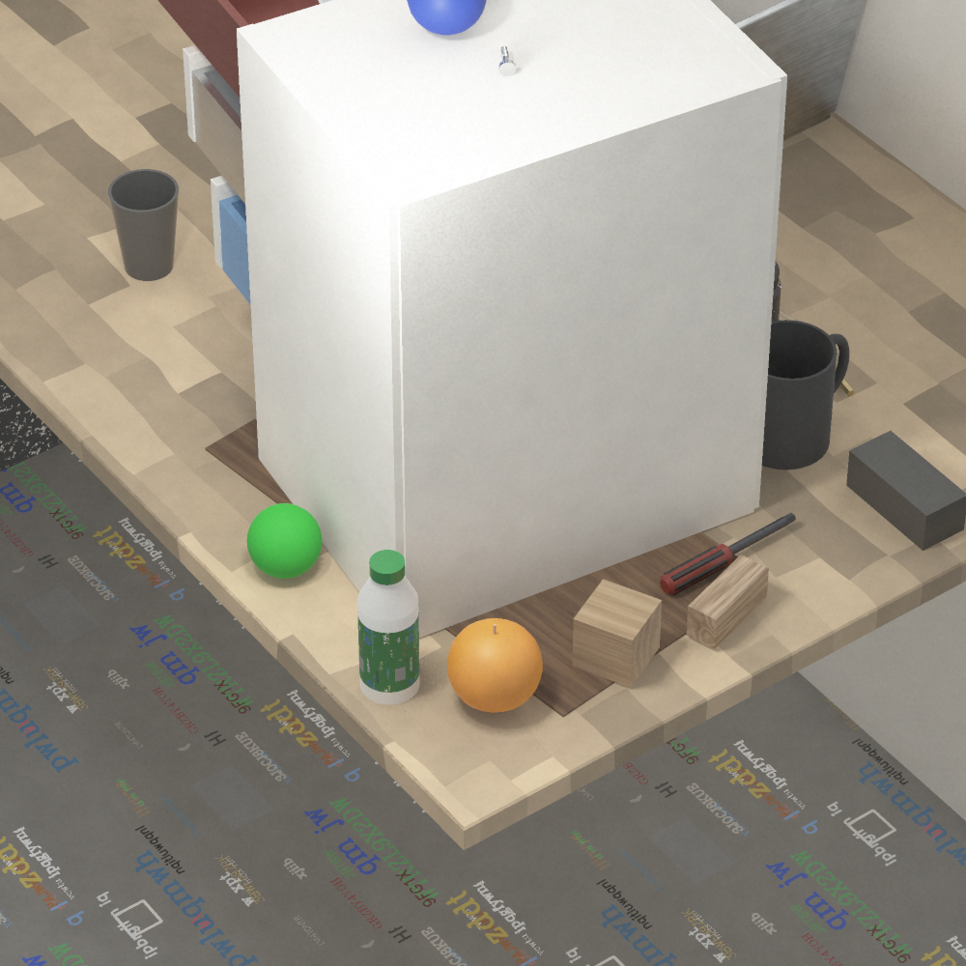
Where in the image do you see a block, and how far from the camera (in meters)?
[906, 490], 3.406 meters

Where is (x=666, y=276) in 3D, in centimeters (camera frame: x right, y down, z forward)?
(15.4, -17.4, 319.8)

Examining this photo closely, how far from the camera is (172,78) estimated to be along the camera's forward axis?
3.947 metres

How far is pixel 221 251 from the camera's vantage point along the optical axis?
3481 millimetres

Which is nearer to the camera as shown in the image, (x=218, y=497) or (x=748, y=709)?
(x=218, y=497)

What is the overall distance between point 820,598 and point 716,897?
87.9 centimetres

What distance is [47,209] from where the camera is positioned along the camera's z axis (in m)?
3.782

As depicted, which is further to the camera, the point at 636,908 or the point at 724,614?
the point at 636,908

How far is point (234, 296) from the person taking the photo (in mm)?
3679

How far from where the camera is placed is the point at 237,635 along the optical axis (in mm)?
4475

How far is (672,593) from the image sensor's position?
11.004 ft

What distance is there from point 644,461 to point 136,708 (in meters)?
1.219

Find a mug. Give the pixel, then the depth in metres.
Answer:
(801, 393), 3.430 metres

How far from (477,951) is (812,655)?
0.904 meters

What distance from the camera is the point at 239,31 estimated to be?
3176 mm

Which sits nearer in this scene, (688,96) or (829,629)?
(688,96)

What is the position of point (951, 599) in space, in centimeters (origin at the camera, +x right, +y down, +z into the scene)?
(50.5, 12.5, 409.3)

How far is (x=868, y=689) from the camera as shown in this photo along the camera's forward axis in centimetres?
431.2

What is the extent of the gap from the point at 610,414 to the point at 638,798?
1093mm
